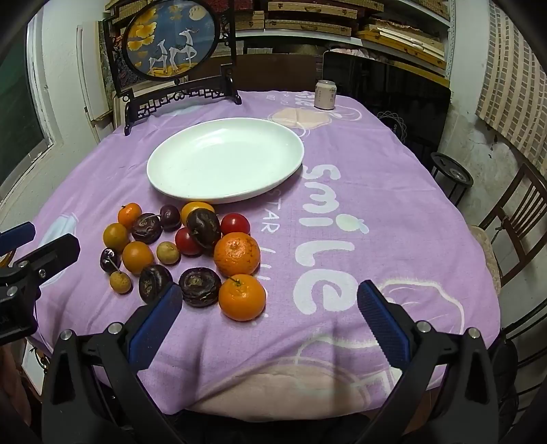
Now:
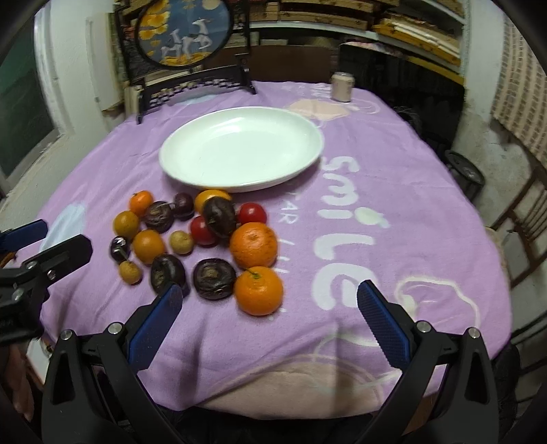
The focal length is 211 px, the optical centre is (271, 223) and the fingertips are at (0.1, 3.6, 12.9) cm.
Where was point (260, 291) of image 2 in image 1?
[242, 298]
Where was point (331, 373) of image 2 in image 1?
[314, 374]
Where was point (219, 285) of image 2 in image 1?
[204, 292]
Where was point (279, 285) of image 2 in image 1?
[261, 291]
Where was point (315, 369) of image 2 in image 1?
[298, 371]
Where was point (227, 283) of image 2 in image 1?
[211, 291]
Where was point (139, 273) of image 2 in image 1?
[129, 283]
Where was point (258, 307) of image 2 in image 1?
[241, 313]
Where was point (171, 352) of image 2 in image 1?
[161, 357]
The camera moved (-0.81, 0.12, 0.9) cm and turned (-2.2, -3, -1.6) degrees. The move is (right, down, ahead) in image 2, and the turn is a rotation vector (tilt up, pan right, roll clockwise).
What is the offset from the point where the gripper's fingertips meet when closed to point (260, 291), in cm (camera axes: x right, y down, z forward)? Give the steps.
Same point in image 1: (242, 298)
Lens distortion: small
Without the rotation = (242, 298) rotated by (2.2, 3, 1.6) degrees = (252, 288)
Parallax in x = 252 - 260 = -8 px, too small to triangulate
Depth by eye ~ 15.1 cm
Right of the camera ~ -0.8 cm
Down from the camera ~ 5.1 cm
Offset = (right, down, depth) - fingertips = (-0.8, 5.1, 15.1) - (0.1, 3.6, 12.9) = (-0.9, 1.5, 2.2) cm
Between the fingers? no
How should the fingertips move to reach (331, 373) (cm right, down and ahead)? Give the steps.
Same point in image 1: (314, 374)
Lens distortion: too large to triangulate
Depth by eye ~ 12.7 cm
Right of the camera ~ 4.6 cm
Down from the camera ~ 11.6 cm
Offset = (right, down, depth) - fingertips = (4.6, 11.6, 12.7) - (0.1, 3.6, 12.9) = (4.5, 8.0, -0.2) cm
Between the fingers? no
